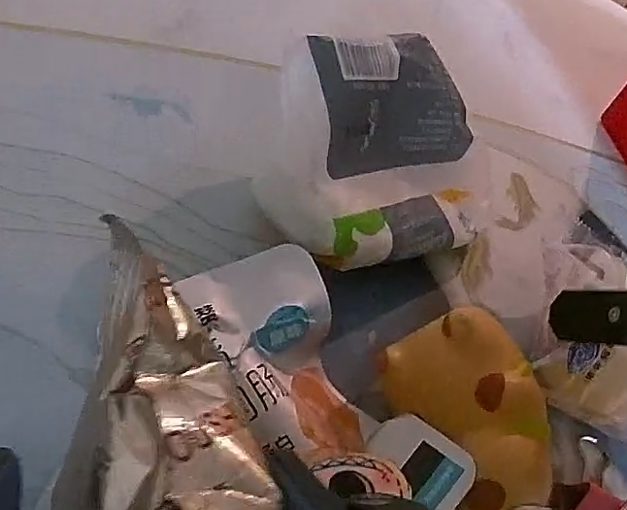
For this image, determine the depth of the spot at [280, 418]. approx. 8.0 inches
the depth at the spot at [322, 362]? approx. 9.7 inches
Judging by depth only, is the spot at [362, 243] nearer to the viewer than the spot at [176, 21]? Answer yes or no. yes
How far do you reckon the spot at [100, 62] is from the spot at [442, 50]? approx. 8.8 inches
